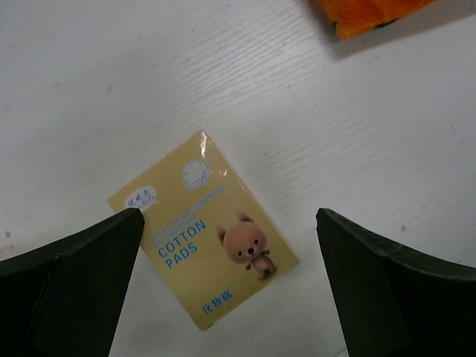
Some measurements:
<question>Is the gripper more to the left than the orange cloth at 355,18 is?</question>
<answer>yes</answer>
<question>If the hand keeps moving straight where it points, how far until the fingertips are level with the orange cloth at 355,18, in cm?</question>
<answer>9.2 centimetres</answer>
